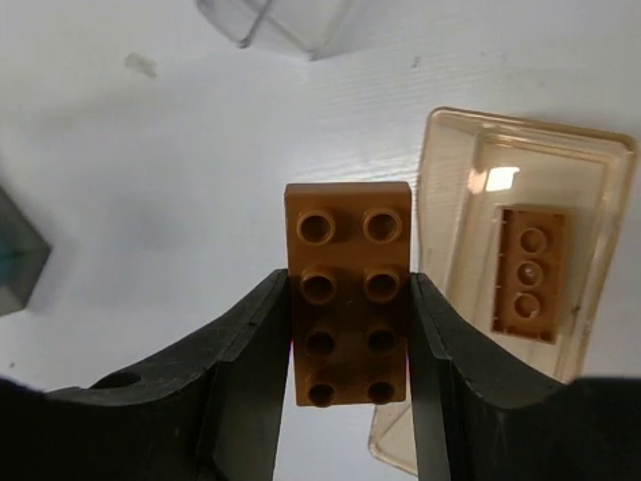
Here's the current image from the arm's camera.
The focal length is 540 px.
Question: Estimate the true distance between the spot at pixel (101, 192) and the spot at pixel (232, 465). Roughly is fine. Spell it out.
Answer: Three hundred sixty-seven millimetres

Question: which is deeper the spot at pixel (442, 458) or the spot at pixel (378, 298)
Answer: The spot at pixel (378, 298)

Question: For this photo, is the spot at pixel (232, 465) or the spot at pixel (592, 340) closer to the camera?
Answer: The spot at pixel (232, 465)

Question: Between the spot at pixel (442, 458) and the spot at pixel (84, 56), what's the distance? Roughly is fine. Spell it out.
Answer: Four hundred nineteen millimetres

